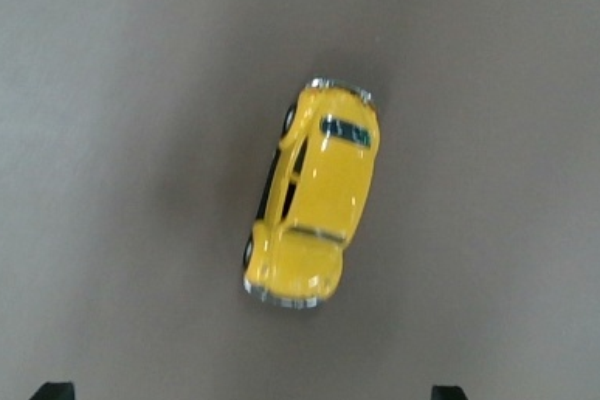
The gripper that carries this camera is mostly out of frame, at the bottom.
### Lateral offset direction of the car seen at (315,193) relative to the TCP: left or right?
right

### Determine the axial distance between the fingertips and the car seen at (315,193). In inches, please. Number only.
4.5

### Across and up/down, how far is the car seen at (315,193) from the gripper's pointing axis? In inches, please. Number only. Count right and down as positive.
[0.8, -1.6]

